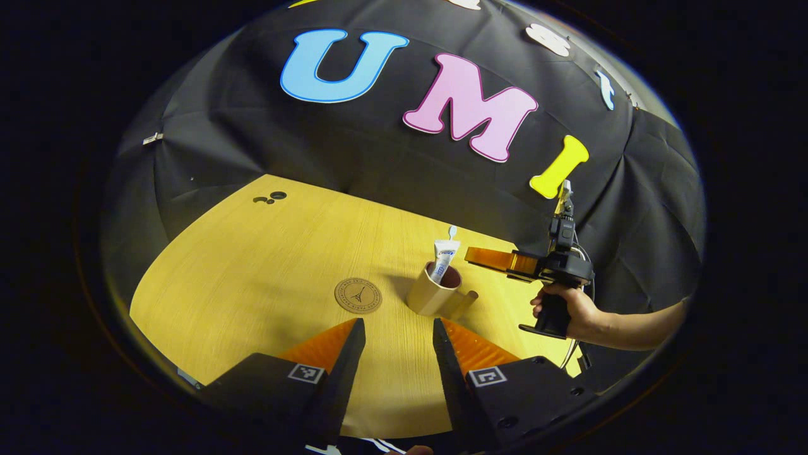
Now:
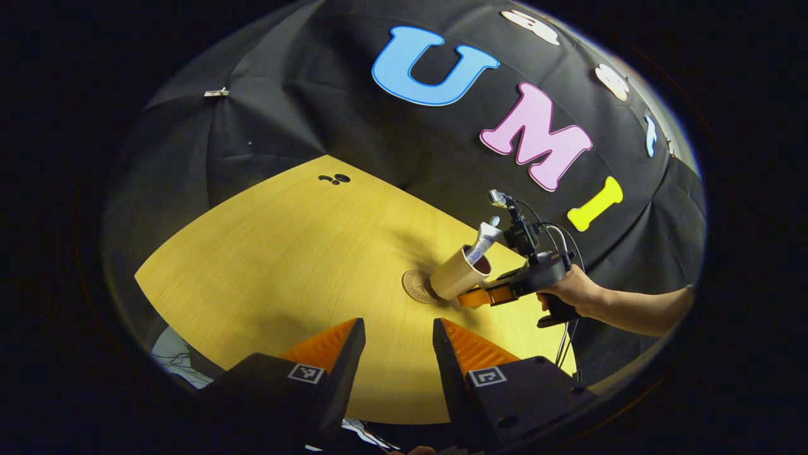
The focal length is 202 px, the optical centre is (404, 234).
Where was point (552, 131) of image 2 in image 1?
[485, 98]
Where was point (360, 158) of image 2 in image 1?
[296, 171]
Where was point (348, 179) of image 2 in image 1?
[284, 195]
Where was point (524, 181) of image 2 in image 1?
[468, 157]
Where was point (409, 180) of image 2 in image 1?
[349, 182]
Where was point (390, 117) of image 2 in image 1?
[309, 123]
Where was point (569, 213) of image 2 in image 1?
[531, 182]
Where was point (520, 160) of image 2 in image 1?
[456, 136]
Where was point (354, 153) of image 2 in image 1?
[289, 167]
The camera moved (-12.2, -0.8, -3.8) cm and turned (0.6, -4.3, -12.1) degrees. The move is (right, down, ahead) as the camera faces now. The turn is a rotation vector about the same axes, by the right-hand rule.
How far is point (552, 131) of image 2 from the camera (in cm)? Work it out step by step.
In image 1: (485, 98)
Lens distortion: too large to triangulate
Estimated depth ≈ 44.3 cm
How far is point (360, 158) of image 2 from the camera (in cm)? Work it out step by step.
In image 1: (296, 171)
Lens distortion: too large to triangulate
Estimated depth ≈ 67.5 cm
